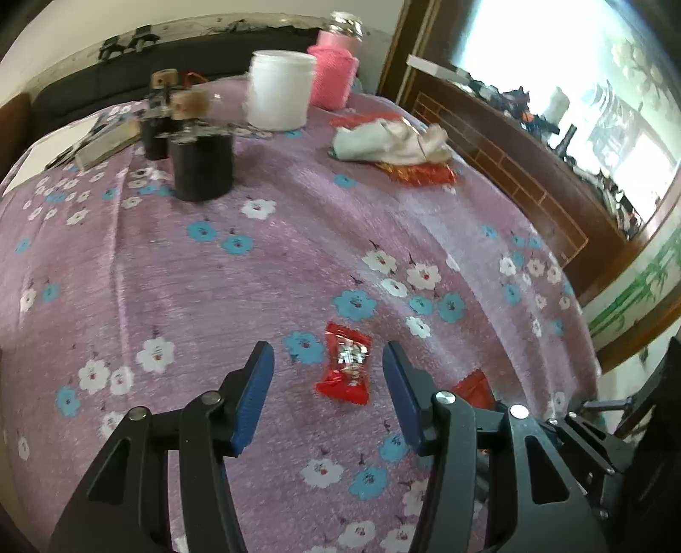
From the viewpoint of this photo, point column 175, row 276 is 15.4 cm away.
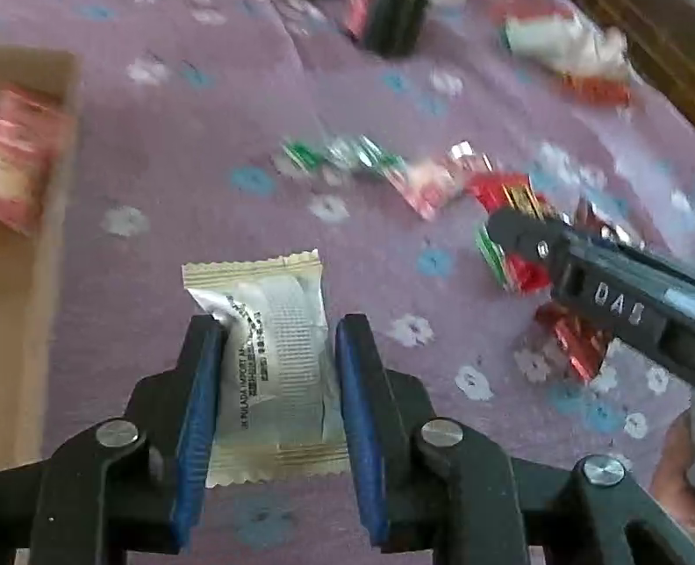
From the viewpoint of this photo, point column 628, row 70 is 50.9 cm away.
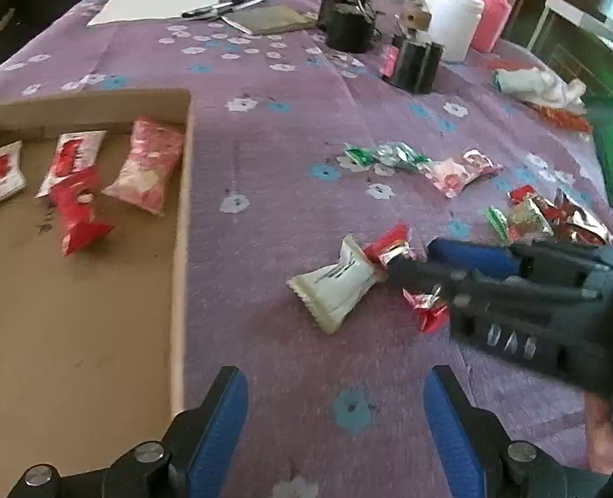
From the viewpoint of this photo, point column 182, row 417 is 9.1 cm away.
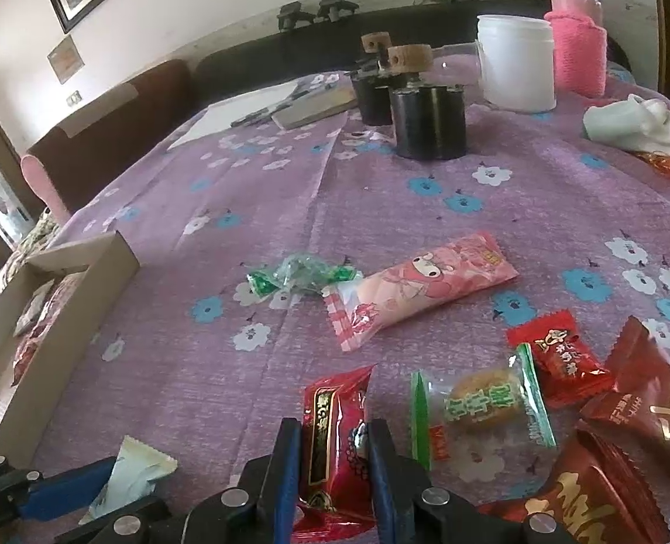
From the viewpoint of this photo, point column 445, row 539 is 5.6 cm away.
